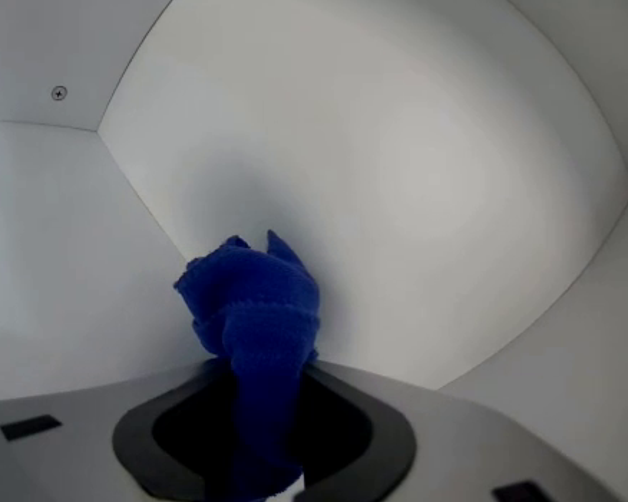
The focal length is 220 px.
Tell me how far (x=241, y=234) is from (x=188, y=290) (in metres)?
0.065

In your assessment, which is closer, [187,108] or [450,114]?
[450,114]

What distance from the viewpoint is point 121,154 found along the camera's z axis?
150 mm

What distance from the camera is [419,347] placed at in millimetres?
130

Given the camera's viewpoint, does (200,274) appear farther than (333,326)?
No

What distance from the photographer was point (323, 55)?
10.4cm

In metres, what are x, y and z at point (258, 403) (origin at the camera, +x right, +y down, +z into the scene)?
(-0.020, 0.063, 0.076)

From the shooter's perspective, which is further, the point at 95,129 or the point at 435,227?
the point at 95,129

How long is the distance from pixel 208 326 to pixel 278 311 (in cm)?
3.5

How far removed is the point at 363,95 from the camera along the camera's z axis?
106 mm

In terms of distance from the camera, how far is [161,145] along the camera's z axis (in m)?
0.140

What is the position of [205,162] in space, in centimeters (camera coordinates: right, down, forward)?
(-7.5, -6.4, 13.6)

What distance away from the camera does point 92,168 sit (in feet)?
0.398

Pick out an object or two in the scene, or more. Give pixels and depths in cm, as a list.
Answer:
- bunched blue cloth (251, 303): 8.2 cm

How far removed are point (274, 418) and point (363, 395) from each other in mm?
40

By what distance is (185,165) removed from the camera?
140mm

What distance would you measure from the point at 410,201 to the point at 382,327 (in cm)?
7.6

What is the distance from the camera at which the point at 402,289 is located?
125 millimetres
